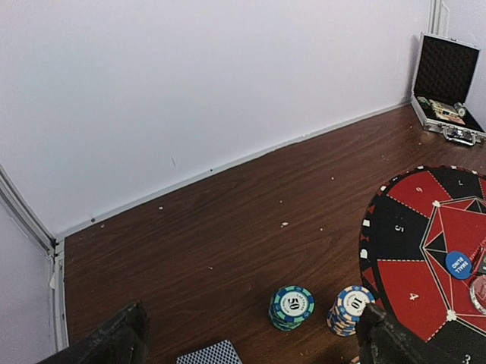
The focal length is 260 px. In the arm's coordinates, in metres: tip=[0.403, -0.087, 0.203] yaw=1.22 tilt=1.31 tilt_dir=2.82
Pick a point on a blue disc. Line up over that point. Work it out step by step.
Blue disc: pixel (458, 263)
Where the gripper would land: below the picture
Offset right in the picture: about 0.282 m
Offset up in the picture: about 0.110 m
Picture right, in the arm's axes = (cos(yaw), sin(yaw)) = (cos(1.22), sin(1.22)) = (0.344, 0.939)
Picture up, in the arm's axes = (-sin(yaw), cos(yaw)) = (-0.939, 0.344)
Move = offset right * picture right + offset up * picture up = 0.282 * (0.344, 0.939) + 0.110 * (-0.939, 0.344) = (-0.006, 0.303) m
Target = tip + move = (0.403, -0.087) + (-0.006, 0.303) = (0.397, 0.216) m
Length of the move = sqrt((-0.006)^2 + 0.303^2) = 0.303 m
Already lined up (within 0.02 m)? 0.303 >= 0.02, so no
